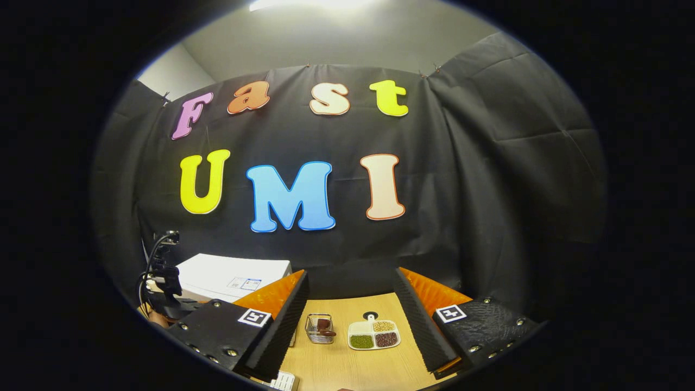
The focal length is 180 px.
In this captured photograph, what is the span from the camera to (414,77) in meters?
0.754

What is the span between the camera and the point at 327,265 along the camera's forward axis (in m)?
0.631

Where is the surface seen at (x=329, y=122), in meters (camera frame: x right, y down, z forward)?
(-0.079, -0.371, 0.672)

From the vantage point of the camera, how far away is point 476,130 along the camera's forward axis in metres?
0.531

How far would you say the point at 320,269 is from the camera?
625 millimetres

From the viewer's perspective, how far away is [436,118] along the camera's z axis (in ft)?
2.319

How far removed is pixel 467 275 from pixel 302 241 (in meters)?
0.753

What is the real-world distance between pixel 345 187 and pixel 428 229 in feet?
1.362

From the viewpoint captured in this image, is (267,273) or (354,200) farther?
(354,200)

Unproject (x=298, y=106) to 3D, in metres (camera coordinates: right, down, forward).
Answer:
(-0.225, -0.473, 0.650)

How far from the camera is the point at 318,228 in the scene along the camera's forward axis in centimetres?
64.0

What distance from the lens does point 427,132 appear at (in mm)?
719

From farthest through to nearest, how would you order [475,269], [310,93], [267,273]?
[310,93], [475,269], [267,273]

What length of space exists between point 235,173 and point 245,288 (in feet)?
1.649

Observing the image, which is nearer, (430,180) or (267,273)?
(267,273)

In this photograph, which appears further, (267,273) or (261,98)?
(261,98)

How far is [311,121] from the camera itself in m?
0.658

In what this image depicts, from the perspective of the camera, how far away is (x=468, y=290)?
55.1 cm

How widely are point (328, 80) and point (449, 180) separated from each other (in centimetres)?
82.1

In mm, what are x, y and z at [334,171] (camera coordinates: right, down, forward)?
(-53, -122, 665)

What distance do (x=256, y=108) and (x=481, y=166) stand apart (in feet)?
3.371

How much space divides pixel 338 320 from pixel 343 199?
1.719 feet

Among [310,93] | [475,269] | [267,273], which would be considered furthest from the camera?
[310,93]
